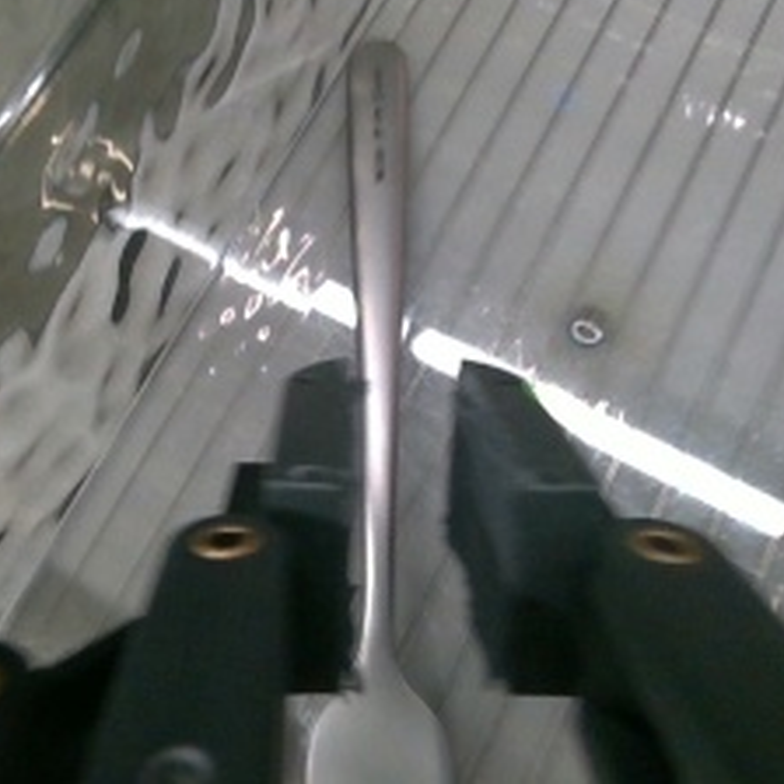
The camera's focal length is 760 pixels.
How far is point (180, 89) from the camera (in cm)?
12.0
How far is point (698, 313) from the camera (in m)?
0.152
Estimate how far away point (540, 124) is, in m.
0.166
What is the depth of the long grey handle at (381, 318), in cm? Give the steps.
True size ~ 13.0 cm
Edge pixels: (377, 43), (388, 656)
Size in the image = sqrt((388 - 377)**2 + (656 - 43)**2) = 613 px
Depth = focal length * true size / size in the image = 760 * 13.0 / 613 = 16.1 cm
